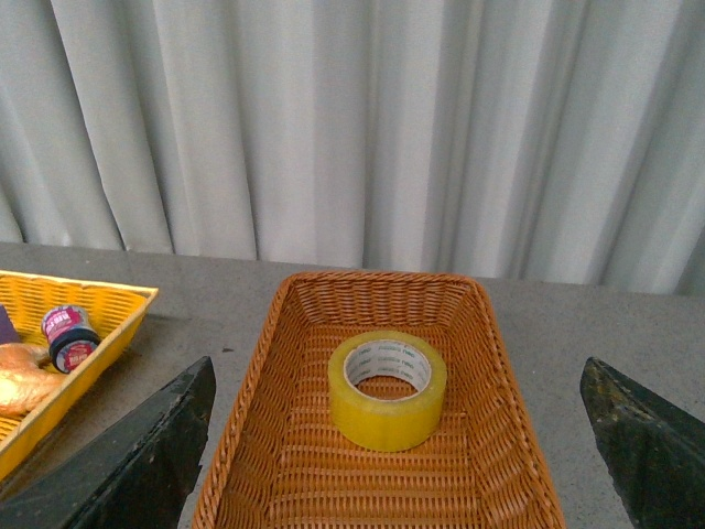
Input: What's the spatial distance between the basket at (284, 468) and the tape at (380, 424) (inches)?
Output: 4 in or so.
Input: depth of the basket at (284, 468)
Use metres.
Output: The depth is 0.38 m.
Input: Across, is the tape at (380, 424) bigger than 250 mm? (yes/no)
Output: no
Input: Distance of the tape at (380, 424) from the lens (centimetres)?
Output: I'd estimate 37 cm.
